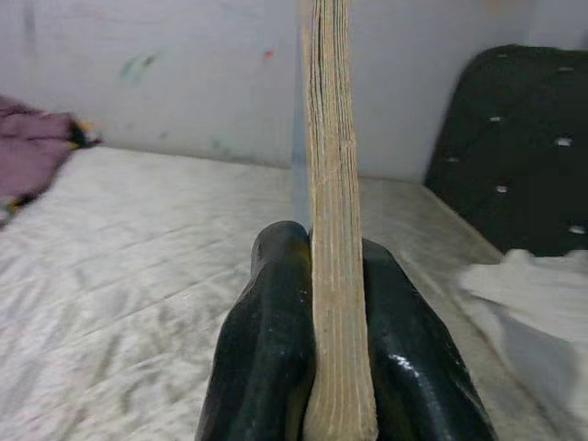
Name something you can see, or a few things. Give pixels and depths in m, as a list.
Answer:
- book (335, 231): 0.070 m

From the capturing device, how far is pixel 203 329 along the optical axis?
64.2 centimetres

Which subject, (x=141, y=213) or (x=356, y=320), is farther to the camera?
(x=141, y=213)

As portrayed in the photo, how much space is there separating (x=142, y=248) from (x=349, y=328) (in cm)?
83.6

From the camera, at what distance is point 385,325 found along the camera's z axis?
2.42 inches

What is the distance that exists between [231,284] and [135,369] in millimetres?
252

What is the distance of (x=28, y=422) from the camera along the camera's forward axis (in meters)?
0.463

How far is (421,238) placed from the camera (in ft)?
3.621

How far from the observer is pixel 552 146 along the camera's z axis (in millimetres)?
967

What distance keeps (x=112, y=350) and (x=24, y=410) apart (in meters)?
0.123

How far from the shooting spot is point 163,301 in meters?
0.684

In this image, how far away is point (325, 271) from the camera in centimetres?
6.7

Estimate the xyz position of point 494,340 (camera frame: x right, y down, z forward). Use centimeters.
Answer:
(37.6, 23.2, 71.0)

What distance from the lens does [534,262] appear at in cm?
75.9

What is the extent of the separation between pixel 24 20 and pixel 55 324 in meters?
1.041

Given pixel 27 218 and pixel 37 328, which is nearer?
pixel 37 328

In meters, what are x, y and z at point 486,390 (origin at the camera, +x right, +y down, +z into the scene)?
(0.326, 0.297, 0.641)

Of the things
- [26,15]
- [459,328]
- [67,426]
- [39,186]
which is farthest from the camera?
[26,15]
